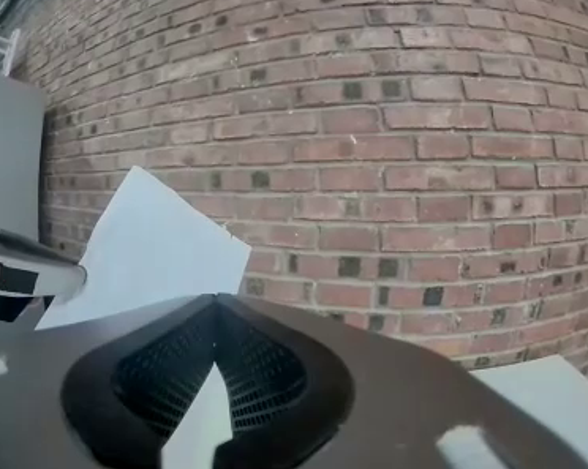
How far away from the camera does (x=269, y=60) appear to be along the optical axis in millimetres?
448

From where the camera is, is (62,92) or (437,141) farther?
(62,92)

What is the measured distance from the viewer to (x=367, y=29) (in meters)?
0.42

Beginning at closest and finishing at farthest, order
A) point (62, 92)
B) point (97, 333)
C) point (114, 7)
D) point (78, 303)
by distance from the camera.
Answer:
1. point (97, 333)
2. point (78, 303)
3. point (114, 7)
4. point (62, 92)

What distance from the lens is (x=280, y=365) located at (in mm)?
73

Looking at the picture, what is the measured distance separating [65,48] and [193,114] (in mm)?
790

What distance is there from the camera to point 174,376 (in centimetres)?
7.6

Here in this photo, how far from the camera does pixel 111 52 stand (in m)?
0.47

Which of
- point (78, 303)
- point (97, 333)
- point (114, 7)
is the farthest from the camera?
point (114, 7)

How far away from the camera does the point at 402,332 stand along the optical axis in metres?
0.52

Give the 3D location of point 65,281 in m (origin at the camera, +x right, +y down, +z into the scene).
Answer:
(-0.183, 0.051, 0.143)

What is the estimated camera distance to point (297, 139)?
1.555 ft

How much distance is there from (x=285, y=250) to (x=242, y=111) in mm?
319

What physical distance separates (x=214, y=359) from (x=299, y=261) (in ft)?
1.36

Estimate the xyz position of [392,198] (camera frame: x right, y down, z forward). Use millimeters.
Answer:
(195, -65, 479)

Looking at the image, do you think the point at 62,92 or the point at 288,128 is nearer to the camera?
the point at 288,128

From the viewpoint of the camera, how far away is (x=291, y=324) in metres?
0.09

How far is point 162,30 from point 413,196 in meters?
0.77

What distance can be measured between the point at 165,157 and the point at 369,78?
0.51 m

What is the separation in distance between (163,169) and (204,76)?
0.26 m

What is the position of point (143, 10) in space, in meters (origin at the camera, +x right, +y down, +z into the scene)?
(-0.426, -0.698, 0.435)

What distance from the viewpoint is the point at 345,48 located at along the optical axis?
43.0cm

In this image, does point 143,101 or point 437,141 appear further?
point 143,101
